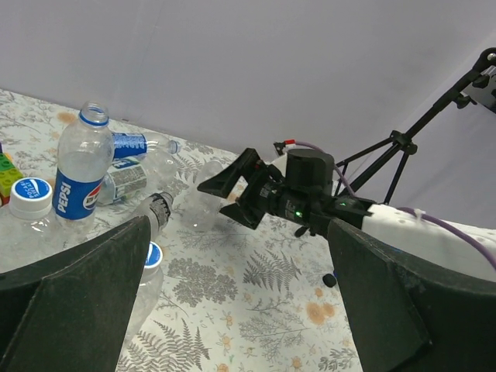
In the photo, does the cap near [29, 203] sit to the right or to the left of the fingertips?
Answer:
left
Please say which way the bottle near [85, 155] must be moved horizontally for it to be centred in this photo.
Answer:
right
